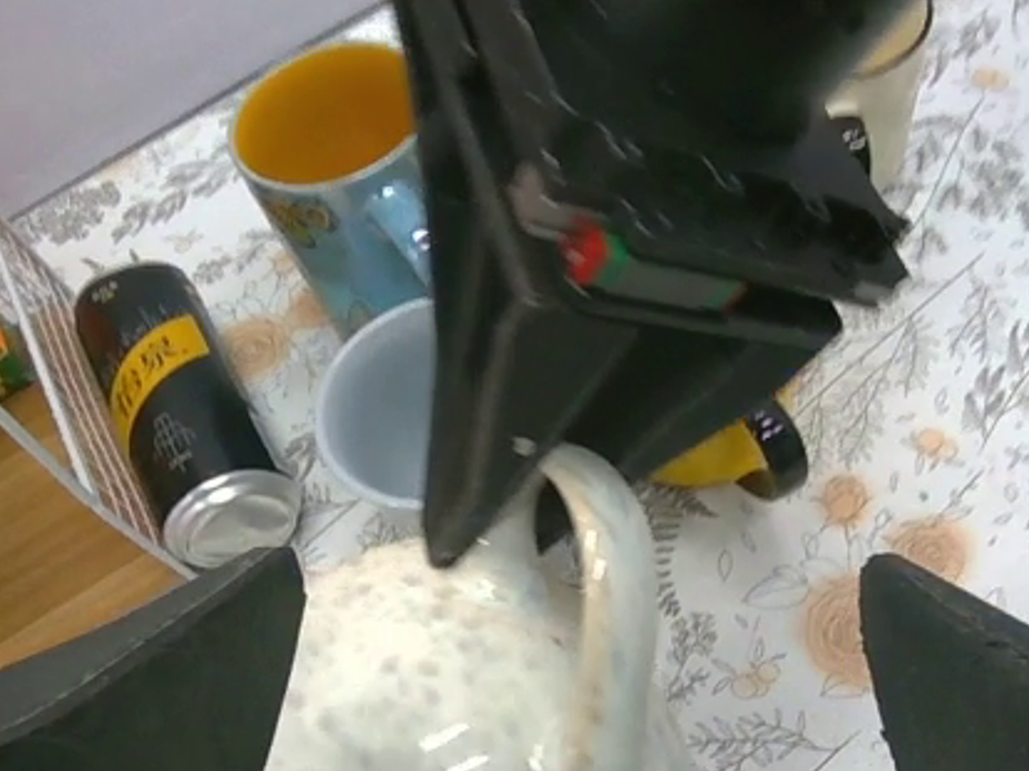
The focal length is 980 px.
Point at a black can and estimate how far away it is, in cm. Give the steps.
Position in the image: (222, 498)
Edge pixels: (119, 440), (240, 387)
Apparent size = √((240 - 119)² + (440 - 387)²) = 132 px
True size ≈ 5.3 cm
Distance from the camera = focal length · true size / apparent size = 980 · 5.3 / 132 = 39.3 cm
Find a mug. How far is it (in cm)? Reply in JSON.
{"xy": [321, 130], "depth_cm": 41.0}
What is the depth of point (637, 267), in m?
0.145
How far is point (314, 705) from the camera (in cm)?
17.5
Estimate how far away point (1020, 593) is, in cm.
36.5
